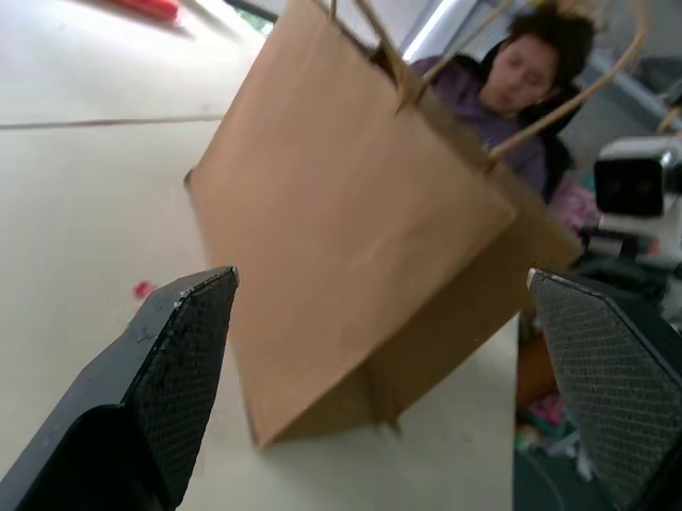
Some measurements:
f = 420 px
The depth of the spot at (556, 281) is 9 centimeters.
The distance from the camera to the spot at (532, 291) is 10 centimeters.
As the crow flies, the spot at (117, 290) to the spot at (366, 87) is 16 centimeters.
